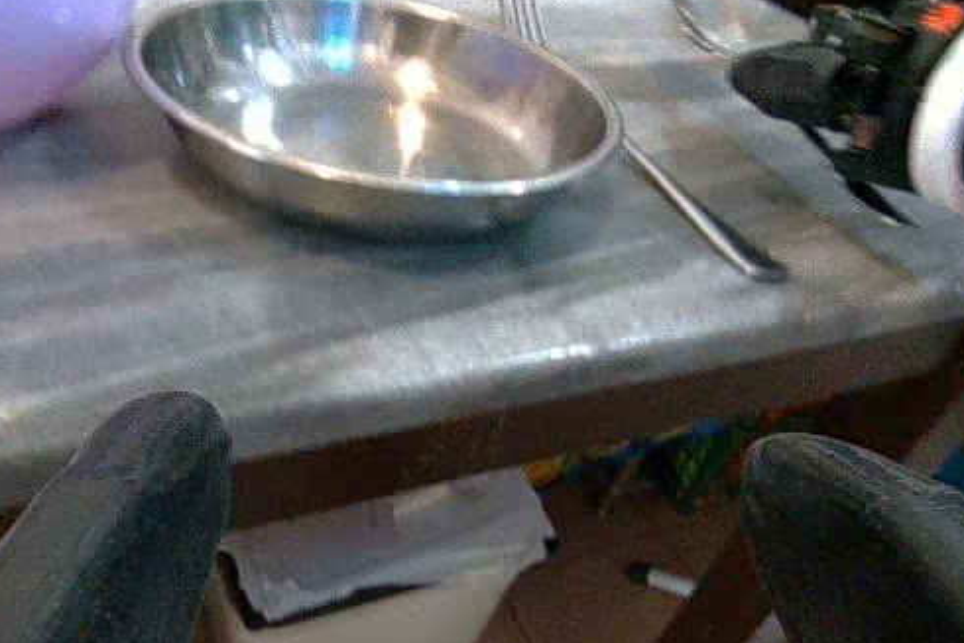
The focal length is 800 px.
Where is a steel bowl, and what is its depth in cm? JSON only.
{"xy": [357, 111], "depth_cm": 29.1}
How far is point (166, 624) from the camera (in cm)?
7.8
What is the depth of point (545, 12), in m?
0.454
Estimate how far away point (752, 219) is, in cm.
30.4
